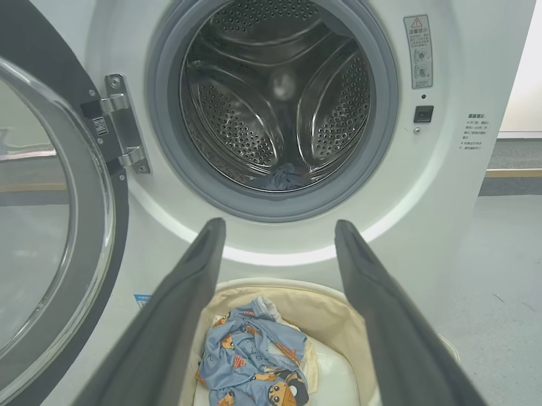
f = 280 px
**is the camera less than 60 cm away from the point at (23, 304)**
Yep

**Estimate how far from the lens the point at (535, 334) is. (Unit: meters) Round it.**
0.55

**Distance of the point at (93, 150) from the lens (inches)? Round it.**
10

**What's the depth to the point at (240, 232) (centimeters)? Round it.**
47

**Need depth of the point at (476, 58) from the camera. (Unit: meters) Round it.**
0.29

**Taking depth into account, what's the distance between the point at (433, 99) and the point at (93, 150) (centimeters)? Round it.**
38

